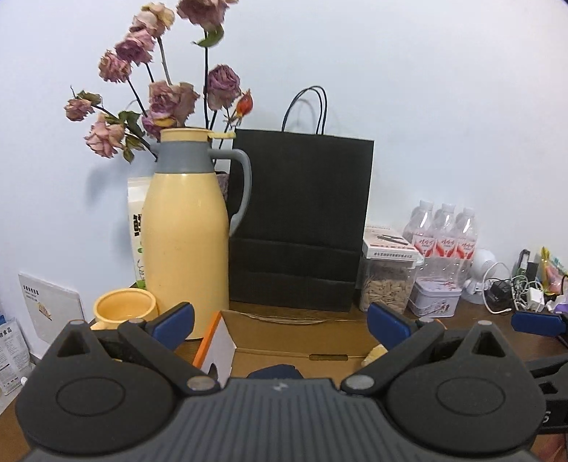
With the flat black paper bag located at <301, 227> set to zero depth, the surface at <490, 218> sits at 2.9 inches.
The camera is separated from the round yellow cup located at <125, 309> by 13.9 inches.
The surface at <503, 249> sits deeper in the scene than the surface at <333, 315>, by 3.3 inches.
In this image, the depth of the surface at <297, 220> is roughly 19.3 inches.
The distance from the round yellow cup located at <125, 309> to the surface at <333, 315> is 14.6 inches.
